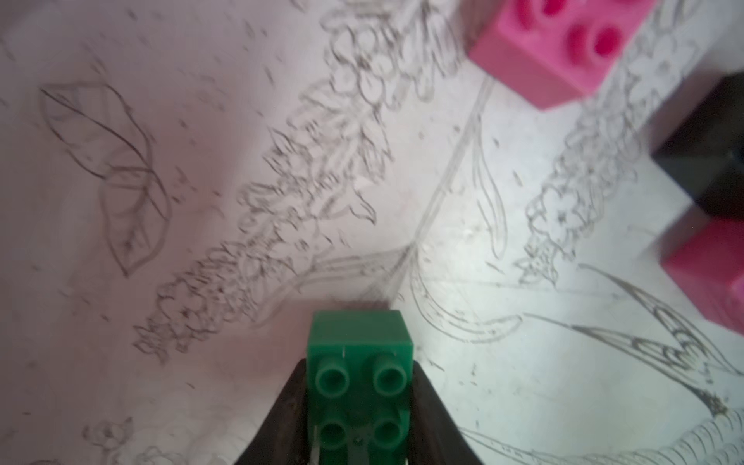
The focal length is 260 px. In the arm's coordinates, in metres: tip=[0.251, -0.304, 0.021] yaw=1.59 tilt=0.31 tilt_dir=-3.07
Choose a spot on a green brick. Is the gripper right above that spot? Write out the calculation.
Green brick: at (360, 346)
Spot straight below the gripper: (360, 375)
Error right in the image ≈ 0.000 m
Error up in the image ≈ 0.021 m
Image right, in the arm's axes = (cos(yaw), sin(yaw)) = (cos(1.59), sin(1.59)) = (-0.019, 1.000)
Image up, in the arm's axes = (-sin(yaw), cos(yaw)) = (-1.000, -0.019)
Move = error right × image right + error up × image up = 0.000 × (-0.019, 1.000) + 0.021 × (-1.000, -0.019) = (-0.021, 0.000) m
Target = tip + move = (0.251, -0.304) + (-0.021, 0.000) = (0.230, -0.304) m
Distance to move = √((-0.021)² + 0.000²) = 0.021 m
Lined up (within 0.02 m)? 0.021 ≥ 0.02, so no
